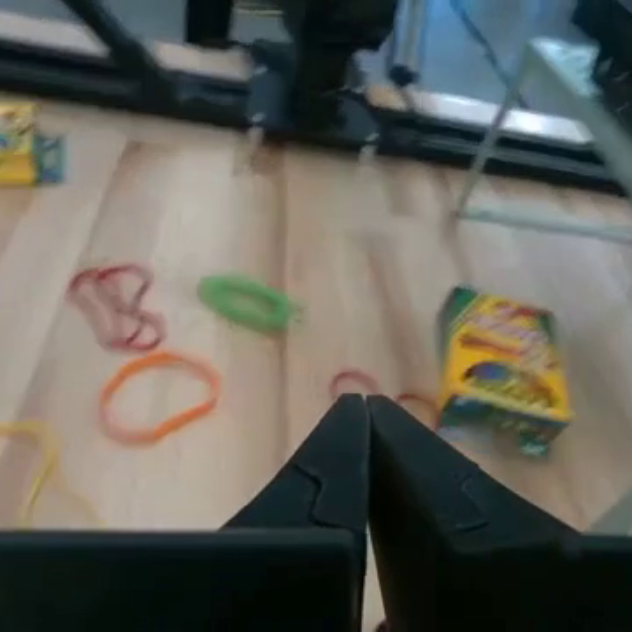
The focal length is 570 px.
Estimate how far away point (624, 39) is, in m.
0.32
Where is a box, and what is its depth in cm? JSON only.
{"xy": [504, 387], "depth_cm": 33.7}
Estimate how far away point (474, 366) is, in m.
0.34
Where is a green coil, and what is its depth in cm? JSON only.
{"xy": [255, 306], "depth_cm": 37.4}
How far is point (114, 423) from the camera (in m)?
0.30
